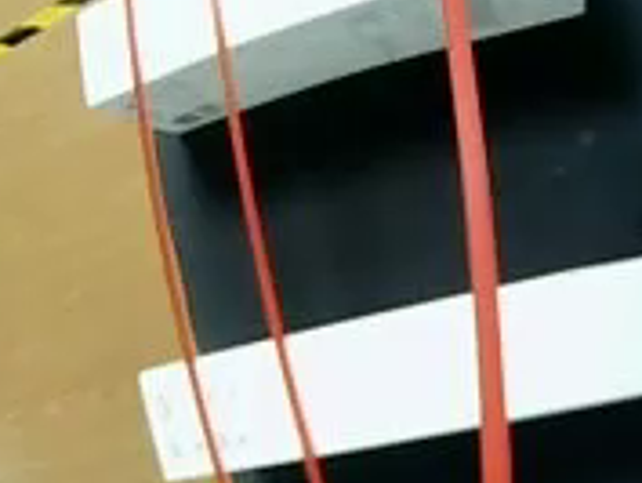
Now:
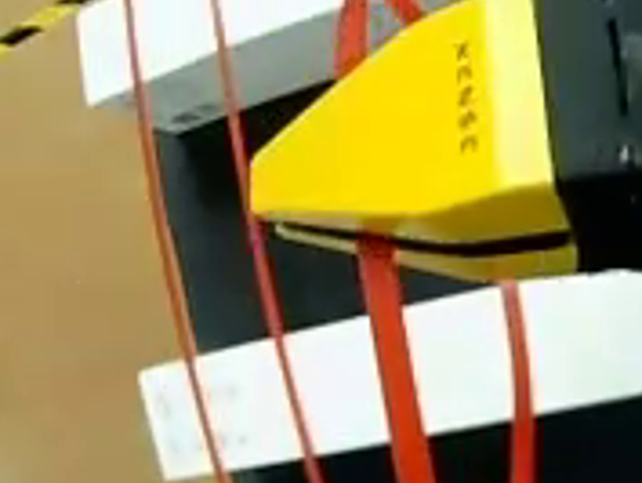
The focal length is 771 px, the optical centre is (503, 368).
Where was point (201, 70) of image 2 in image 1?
[202, 71]
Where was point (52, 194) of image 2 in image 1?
[52, 194]
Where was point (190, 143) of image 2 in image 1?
[191, 143]
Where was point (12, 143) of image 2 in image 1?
[13, 143]
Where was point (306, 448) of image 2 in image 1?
[307, 448]
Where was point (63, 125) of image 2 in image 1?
[63, 125]
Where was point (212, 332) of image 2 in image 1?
[212, 332]
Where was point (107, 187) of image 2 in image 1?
[107, 187]
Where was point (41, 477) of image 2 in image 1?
[41, 477]
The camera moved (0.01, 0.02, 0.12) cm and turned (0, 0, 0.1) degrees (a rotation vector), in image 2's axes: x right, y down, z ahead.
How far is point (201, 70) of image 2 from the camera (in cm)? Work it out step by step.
Same point in image 1: (202, 71)
Lens distortion: too large to triangulate
Estimated depth ~ 37.1 cm
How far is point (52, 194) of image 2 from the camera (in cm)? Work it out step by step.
Same point in image 1: (52, 194)
Lens distortion: too large to triangulate
Estimated depth ~ 129.9 cm
